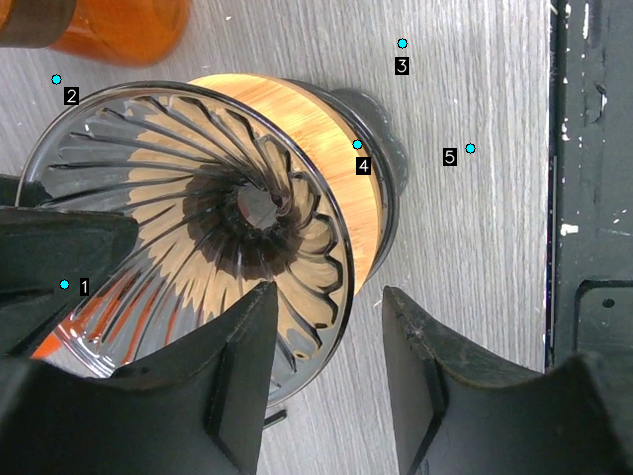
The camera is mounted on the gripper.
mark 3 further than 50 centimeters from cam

no

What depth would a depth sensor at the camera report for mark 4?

16.5 centimeters

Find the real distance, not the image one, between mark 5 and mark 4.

10.4 centimeters

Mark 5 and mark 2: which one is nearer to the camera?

mark 5

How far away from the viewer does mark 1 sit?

13.0 centimeters

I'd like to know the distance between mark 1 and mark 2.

24.1 centimeters

